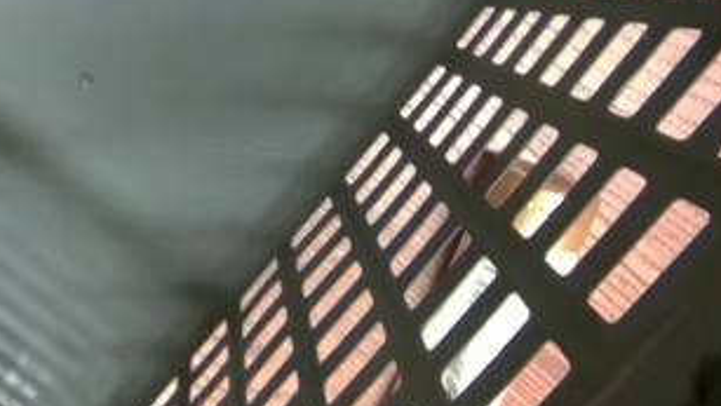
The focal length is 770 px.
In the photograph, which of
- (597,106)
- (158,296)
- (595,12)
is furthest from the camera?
(158,296)

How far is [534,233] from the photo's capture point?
0.190 m

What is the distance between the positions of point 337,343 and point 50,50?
0.634 feet

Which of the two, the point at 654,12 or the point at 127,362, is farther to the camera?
the point at 127,362

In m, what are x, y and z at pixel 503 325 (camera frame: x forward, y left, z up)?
(0.177, -0.031, -0.026)

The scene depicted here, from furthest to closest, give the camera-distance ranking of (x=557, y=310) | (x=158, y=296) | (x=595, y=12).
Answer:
(x=158, y=296) → (x=595, y=12) → (x=557, y=310)

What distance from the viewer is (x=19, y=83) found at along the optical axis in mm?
330

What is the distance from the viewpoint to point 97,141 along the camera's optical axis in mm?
340

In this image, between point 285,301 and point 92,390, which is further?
point 92,390

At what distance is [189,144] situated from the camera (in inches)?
13.54

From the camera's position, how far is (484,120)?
255 mm

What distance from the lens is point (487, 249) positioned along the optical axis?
0.203 meters

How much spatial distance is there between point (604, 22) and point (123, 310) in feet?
0.817

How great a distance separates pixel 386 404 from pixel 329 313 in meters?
0.069

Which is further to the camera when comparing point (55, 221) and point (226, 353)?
point (55, 221)

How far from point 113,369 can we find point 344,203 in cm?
14.6

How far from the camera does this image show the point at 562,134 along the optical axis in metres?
0.207

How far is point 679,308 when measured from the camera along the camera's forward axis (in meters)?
0.137

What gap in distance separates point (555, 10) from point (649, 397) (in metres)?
0.169

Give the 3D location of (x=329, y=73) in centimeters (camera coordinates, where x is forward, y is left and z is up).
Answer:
(34.2, 1.4, 5.8)

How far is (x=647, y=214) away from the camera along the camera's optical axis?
0.160m

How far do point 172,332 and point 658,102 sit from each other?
0.841 feet

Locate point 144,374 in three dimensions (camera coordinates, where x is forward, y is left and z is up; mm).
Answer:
(367, 105, -83)
